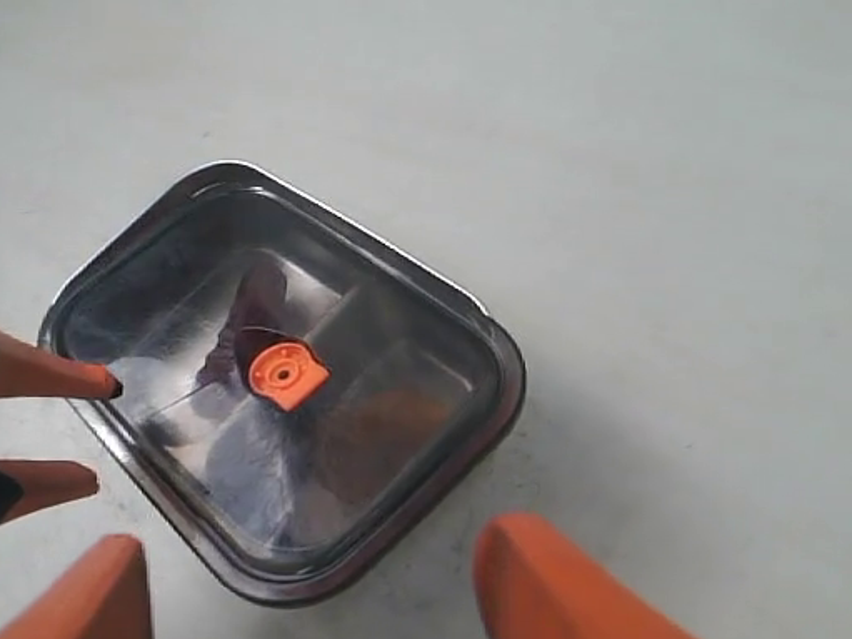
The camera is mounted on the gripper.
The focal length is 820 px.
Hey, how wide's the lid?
approximately 16.5 centimetres
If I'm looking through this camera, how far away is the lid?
approximately 50.0 centimetres
